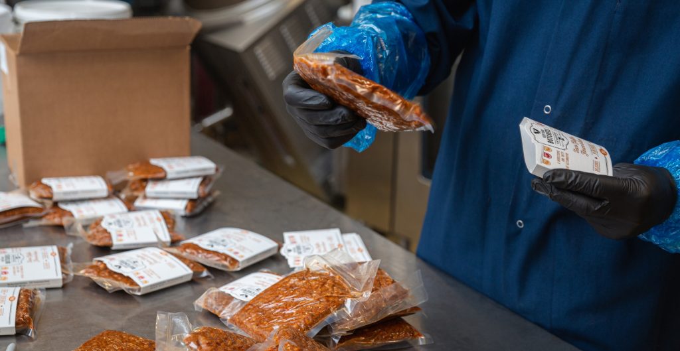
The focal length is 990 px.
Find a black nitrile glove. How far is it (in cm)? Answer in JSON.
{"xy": [321, 111], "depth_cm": 123.8}
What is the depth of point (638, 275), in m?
1.295
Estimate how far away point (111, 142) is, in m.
1.618
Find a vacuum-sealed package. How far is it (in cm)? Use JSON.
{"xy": [307, 296], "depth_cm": 119.5}
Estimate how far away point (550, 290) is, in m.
1.351
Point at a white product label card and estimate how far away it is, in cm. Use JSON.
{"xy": [149, 268], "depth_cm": 132.1}
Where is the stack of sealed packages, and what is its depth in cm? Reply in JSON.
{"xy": [169, 183], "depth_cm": 157.6}
